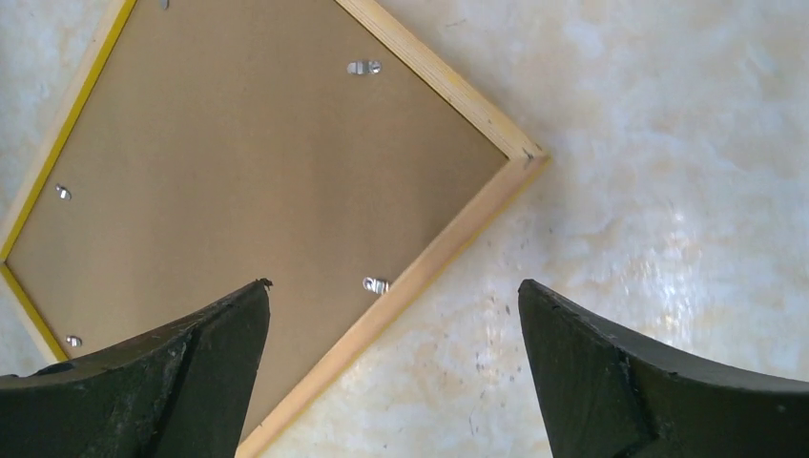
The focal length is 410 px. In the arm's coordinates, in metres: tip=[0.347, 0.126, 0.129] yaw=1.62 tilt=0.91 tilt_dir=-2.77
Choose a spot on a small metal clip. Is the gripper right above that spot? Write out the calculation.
Small metal clip: at (361, 67)
Where the gripper would land: (465, 261)
Error right in the image ≈ -0.068 m
Error up in the image ≈ 0.124 m
Image right, in the arm's axes = (cos(yaw), sin(yaw)) = (cos(1.62), sin(1.62)) = (-0.049, 0.999)
Image up, in the arm's axes = (-sin(yaw), cos(yaw)) = (-0.999, -0.049)
Move = error right · image right + error up · image up = -0.068 · (-0.049, 0.999) + 0.124 · (-0.999, -0.049) = (-0.121, -0.074) m
New position = tip + move = (0.347, 0.126) + (-0.121, -0.074) = (0.226, 0.052) m
Length of the move = √((-0.121)² + (-0.074)²) = 0.142 m
Lined up (within 0.02 m)? 0.142 ≥ 0.02, so no
